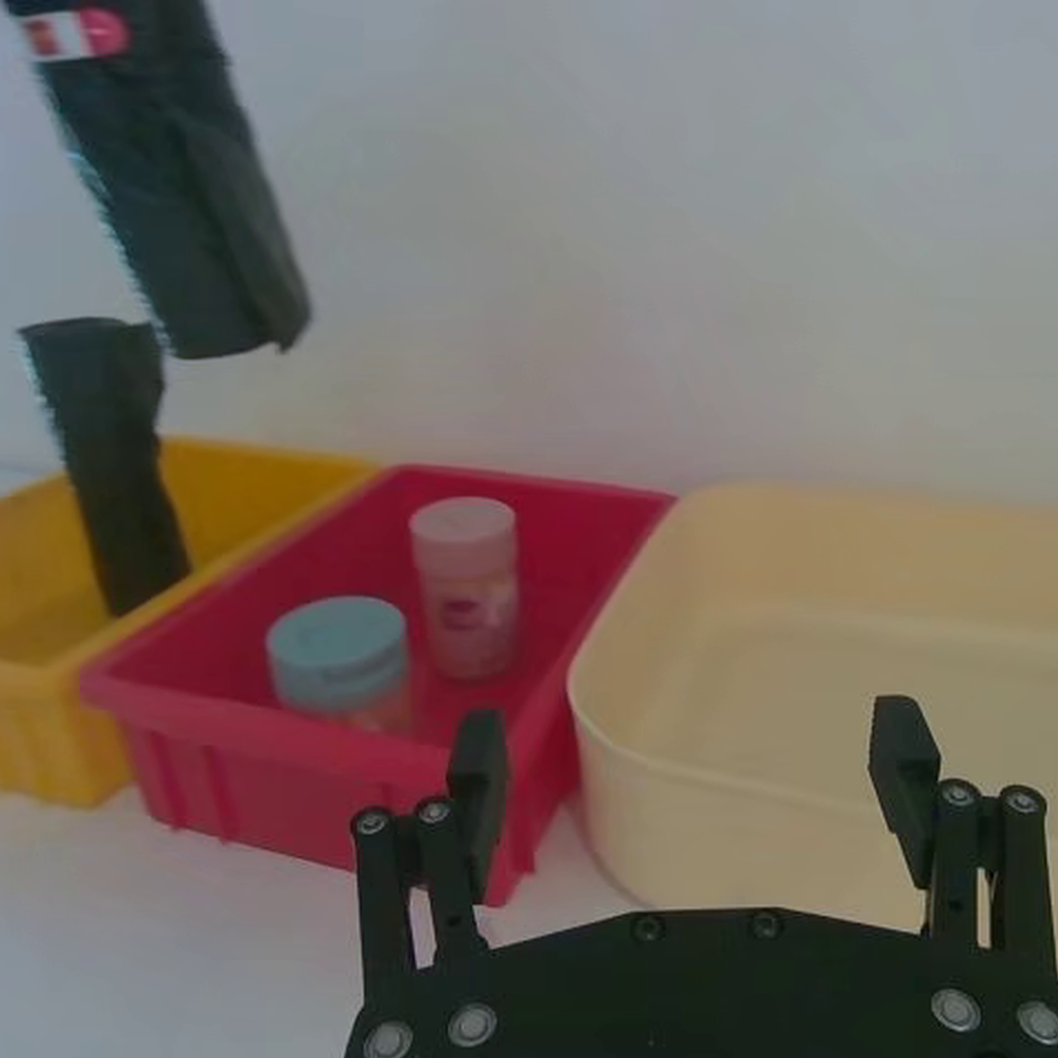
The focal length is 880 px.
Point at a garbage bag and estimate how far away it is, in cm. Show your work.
Pixel: (131, 72)
Edge pixels: (94, 196), (248, 128)
Span in pixels = sqrt((248 - 94)**2 + (196 - 128)**2) = 168 px
True span ~ 4.6 cm
Depth = focal length * true span / span in pixels = 880 * 4.6 / 168 = 24.1 cm
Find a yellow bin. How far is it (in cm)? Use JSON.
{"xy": [23, 619], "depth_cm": 48.0}
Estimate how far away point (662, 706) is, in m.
0.42
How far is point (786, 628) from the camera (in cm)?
47.3
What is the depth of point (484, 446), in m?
0.56
